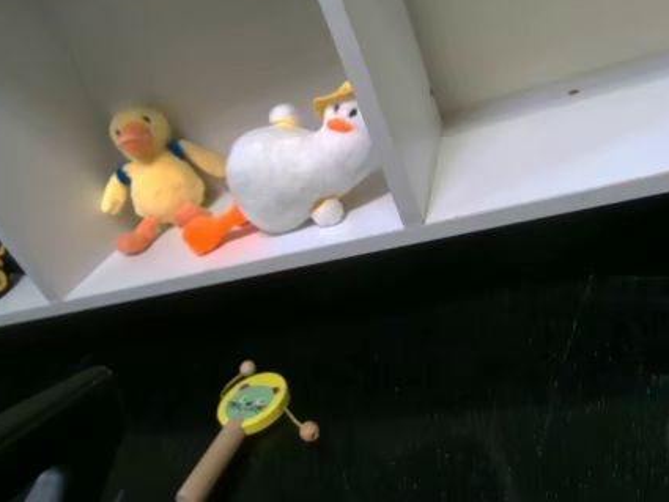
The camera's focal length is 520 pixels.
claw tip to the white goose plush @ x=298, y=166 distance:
25.8 cm.
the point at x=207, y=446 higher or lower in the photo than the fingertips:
Lower.
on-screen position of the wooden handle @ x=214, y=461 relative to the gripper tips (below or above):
Below.
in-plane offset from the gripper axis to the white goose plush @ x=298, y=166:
5.1 cm left, 5.5 cm down.
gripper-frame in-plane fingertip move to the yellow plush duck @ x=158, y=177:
19.4 cm left, 10.8 cm down.
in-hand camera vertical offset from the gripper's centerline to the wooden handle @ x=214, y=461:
20.3 cm down.
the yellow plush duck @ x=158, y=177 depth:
46.0 cm.
